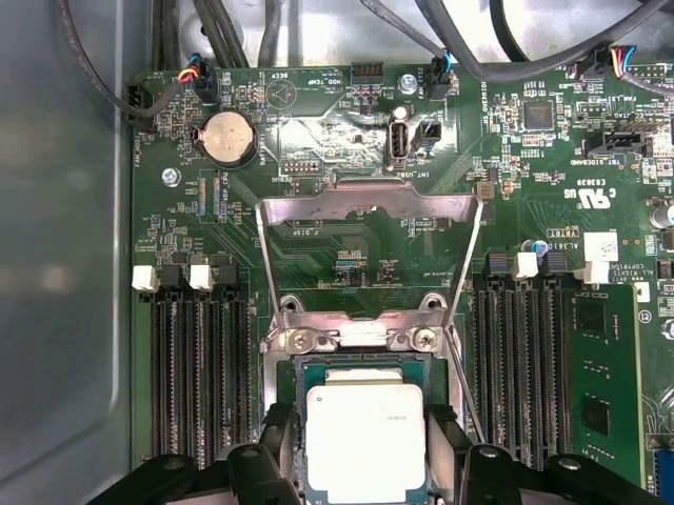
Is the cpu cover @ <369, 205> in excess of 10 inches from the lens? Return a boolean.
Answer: False
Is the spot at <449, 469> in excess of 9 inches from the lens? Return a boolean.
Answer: False
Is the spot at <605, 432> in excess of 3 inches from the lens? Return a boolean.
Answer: True
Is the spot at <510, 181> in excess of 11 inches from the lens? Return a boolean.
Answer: False
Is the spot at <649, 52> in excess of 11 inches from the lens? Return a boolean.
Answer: False
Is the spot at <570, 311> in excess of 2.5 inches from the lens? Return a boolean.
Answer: True
